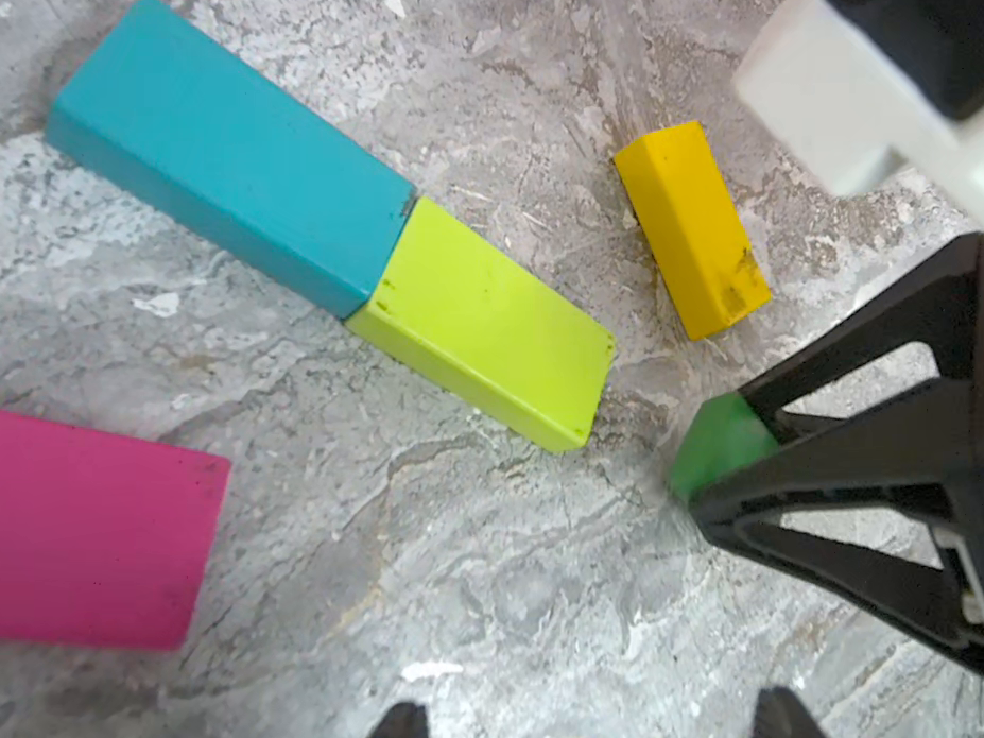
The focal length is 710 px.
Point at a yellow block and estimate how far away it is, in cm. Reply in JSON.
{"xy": [671, 176], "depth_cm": 21.2}
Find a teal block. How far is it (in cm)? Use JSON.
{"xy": [169, 114], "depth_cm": 12.7}
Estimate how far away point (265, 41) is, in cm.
15.8
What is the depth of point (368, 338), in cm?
15.2
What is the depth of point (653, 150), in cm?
21.0
